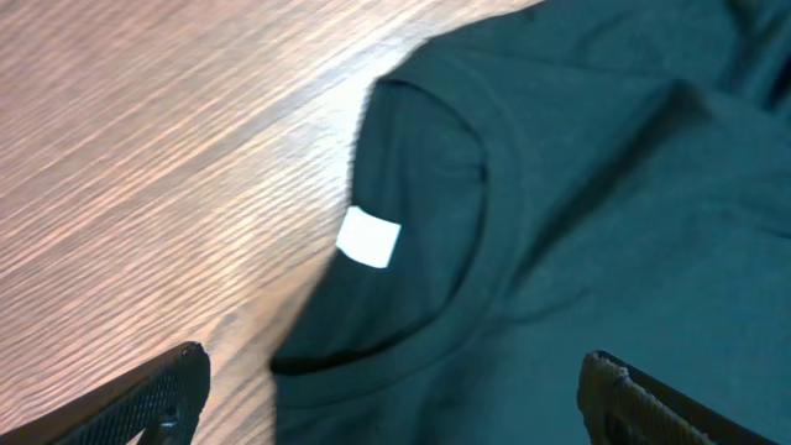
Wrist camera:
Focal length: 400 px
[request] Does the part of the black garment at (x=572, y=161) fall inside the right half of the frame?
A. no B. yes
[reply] B
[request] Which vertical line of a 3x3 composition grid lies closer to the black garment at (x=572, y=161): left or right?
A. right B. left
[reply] A
